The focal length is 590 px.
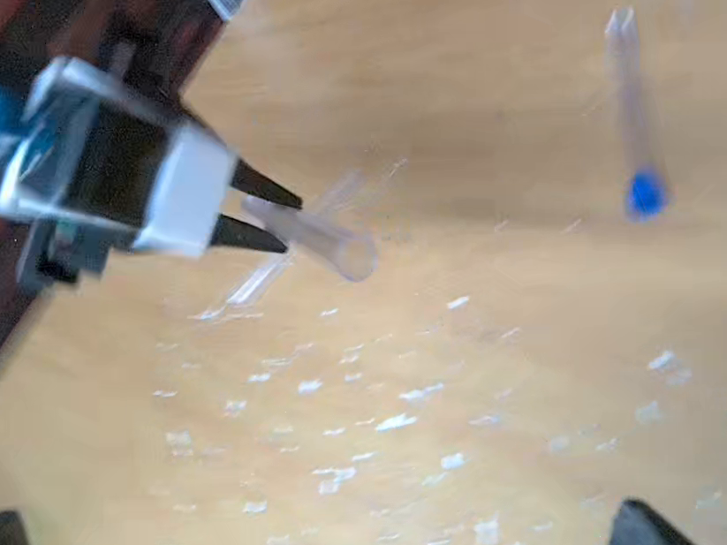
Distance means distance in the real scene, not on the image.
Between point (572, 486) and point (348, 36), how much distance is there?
1.545 ft

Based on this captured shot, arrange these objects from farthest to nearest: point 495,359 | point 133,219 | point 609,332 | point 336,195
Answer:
point 336,195 > point 495,359 > point 609,332 > point 133,219

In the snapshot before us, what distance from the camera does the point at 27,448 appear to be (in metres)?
0.580

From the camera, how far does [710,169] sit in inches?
13.22

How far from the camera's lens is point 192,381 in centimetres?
49.2

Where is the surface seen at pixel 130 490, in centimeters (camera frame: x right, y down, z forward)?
(-18.5, 15.7, 47.1)

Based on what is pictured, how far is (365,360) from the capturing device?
404mm

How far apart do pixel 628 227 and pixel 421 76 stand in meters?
0.237

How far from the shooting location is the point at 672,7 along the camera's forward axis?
1.313ft

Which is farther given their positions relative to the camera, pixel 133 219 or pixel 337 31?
pixel 337 31

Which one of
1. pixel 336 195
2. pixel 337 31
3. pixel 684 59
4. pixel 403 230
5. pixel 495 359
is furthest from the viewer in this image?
pixel 337 31

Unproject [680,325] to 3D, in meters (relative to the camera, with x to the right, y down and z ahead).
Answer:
(0.151, 0.021, 0.308)

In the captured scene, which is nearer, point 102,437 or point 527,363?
point 527,363

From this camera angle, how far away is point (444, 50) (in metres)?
0.515

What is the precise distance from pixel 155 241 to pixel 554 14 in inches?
16.08

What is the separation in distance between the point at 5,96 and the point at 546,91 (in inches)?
13.78

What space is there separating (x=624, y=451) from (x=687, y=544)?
0.224 m

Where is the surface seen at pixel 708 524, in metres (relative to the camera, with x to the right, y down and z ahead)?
(0.138, 0.093, 0.269)

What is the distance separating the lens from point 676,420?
29.2 centimetres

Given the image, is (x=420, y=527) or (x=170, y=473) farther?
(x=170, y=473)

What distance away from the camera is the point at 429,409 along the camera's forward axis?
36.1cm

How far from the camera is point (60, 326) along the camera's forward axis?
66.6cm

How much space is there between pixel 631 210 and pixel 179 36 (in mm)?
750
